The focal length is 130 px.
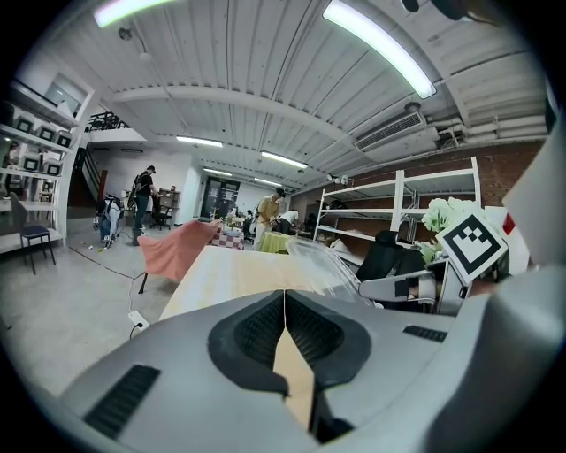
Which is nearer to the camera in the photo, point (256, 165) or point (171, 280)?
point (171, 280)

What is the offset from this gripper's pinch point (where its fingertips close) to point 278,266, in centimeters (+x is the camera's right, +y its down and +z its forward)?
(-3.1, 13.3, 48.9)

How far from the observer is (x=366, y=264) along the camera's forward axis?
4.612 feet

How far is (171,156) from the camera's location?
3730 mm

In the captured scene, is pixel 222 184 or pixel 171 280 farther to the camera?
pixel 222 184

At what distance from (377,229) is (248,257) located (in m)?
2.637

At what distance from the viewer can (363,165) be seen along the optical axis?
3034 millimetres

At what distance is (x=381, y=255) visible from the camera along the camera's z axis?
124.6 cm

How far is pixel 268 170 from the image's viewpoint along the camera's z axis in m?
4.995

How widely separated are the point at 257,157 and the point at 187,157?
8.774 feet

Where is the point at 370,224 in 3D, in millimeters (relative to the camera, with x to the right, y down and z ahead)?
(1815, -41, 2511)

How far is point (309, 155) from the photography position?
3.399 meters

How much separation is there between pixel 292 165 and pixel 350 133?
2.467 m

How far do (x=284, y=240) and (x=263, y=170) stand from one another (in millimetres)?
3842

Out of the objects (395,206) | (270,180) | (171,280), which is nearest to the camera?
(171,280)

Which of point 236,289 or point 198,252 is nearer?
point 236,289

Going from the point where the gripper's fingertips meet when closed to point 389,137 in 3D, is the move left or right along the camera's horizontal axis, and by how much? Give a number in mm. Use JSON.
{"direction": "right", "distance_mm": 1645}

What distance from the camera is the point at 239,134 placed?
2910mm

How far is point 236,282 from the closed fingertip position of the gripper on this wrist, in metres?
0.334

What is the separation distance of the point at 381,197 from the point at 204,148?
5.132 metres

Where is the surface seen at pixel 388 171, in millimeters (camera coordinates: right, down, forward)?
(2166, -1133, 2217)

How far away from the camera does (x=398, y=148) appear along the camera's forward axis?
1.648 metres

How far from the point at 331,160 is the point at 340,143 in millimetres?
894

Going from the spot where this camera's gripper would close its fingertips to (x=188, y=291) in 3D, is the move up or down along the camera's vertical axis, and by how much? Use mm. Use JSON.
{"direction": "down", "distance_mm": 108}

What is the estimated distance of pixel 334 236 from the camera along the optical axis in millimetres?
3126

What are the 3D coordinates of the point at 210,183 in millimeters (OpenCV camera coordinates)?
(-3037, -1777, 5022)

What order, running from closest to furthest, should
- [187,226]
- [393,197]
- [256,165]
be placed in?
1. [187,226]
2. [393,197]
3. [256,165]
